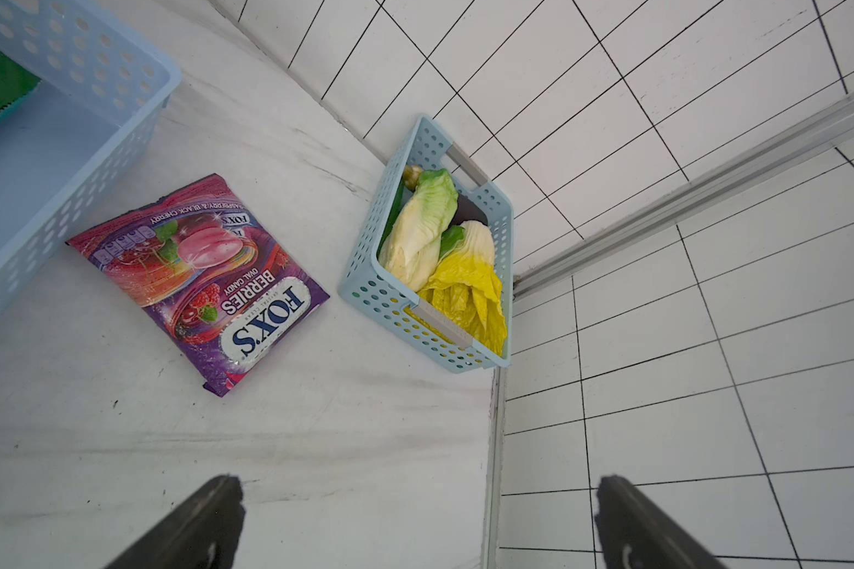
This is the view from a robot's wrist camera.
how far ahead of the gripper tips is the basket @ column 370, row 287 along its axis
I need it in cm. 27.6 cm
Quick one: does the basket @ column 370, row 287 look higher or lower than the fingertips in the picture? higher
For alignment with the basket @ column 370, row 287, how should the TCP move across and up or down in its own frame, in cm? left: 5.3 cm / down: 8.3 cm
